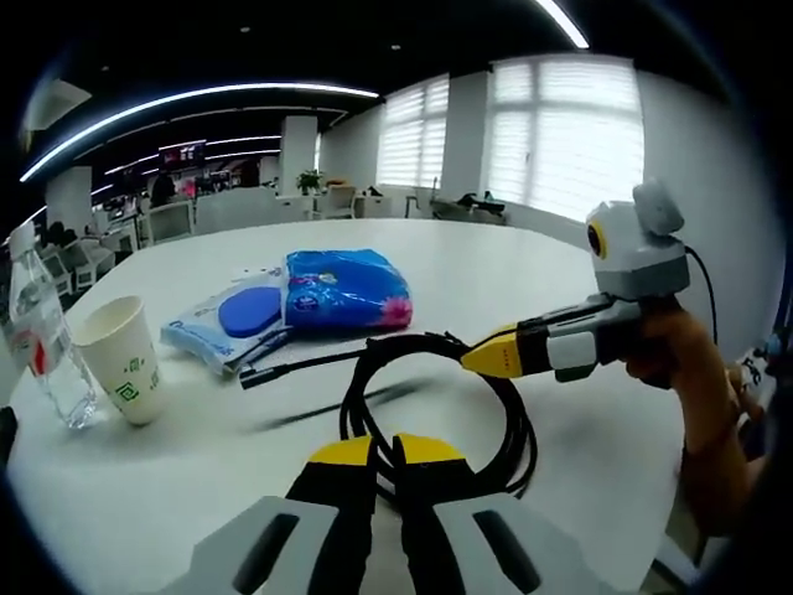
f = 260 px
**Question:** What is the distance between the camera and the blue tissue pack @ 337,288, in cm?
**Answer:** That's 25.7 cm.

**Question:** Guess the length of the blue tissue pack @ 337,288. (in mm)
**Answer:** 125 mm or so.

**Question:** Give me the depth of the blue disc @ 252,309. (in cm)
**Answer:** I'd estimate 26.6 cm.

